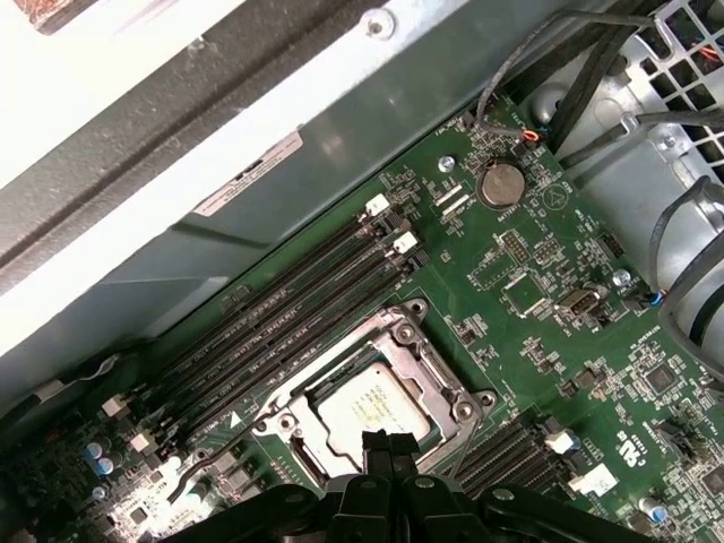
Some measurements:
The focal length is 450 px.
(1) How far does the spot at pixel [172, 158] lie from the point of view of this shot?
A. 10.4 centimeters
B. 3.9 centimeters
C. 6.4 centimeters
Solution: C
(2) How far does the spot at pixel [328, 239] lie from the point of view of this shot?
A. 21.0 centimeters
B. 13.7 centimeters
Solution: A
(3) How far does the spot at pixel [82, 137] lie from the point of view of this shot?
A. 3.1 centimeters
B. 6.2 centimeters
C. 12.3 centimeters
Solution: B
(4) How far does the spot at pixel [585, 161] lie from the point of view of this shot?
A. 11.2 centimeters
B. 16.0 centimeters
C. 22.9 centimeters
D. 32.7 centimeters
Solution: C
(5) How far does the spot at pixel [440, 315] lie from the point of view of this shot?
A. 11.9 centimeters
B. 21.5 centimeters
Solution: B
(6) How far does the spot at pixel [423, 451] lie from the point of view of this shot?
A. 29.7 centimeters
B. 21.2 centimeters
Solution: B
